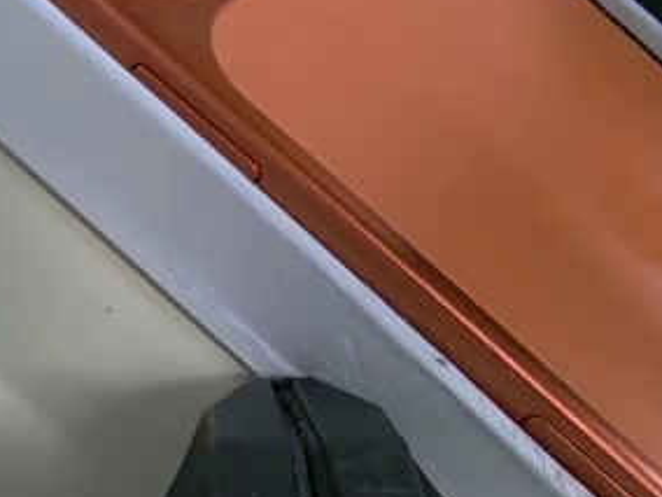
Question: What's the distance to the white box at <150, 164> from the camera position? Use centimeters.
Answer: 9.1 centimeters

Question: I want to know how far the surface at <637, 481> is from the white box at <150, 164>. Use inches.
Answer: 2.2 inches

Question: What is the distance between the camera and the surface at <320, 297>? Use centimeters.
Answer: 9.0 centimeters

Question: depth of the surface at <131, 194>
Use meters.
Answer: 0.094 meters

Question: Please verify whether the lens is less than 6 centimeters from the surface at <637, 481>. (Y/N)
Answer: N

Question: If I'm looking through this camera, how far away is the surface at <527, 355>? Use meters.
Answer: 0.092 meters

